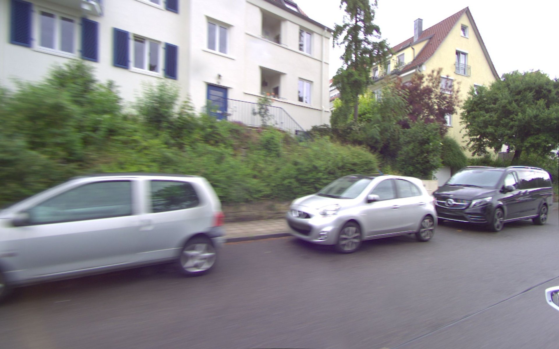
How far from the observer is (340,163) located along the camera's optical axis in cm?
1070

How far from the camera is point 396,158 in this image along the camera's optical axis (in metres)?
14.0

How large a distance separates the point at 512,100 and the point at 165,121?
21.4 metres

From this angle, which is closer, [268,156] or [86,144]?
[86,144]

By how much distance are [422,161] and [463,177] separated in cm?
291

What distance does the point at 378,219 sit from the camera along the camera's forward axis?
6.00 metres

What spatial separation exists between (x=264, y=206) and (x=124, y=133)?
14.8 ft

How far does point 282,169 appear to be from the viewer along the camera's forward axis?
29.8 feet

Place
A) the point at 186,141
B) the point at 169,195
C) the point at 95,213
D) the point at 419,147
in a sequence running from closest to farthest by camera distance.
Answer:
the point at 95,213 → the point at 169,195 → the point at 186,141 → the point at 419,147

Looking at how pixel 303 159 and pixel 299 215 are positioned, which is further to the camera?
pixel 303 159

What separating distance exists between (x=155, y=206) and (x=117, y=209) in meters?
0.47

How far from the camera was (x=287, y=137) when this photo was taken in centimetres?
1163

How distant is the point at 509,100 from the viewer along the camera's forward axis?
1825 centimetres

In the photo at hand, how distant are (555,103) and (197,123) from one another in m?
20.4

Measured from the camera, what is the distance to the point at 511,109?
60.8 feet

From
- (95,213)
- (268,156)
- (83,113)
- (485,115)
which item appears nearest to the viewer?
(95,213)

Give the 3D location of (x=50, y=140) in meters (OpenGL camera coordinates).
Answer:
(-5.57, 0.85, -6.92)

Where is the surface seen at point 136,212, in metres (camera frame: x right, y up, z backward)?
(-1.89, -0.45, -3.73)

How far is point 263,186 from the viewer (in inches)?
347

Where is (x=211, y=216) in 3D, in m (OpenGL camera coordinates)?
(-1.05, -0.57, -4.27)

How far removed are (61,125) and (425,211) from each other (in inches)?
358

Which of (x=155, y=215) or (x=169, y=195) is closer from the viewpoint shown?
(x=155, y=215)

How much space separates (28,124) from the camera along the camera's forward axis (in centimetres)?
670
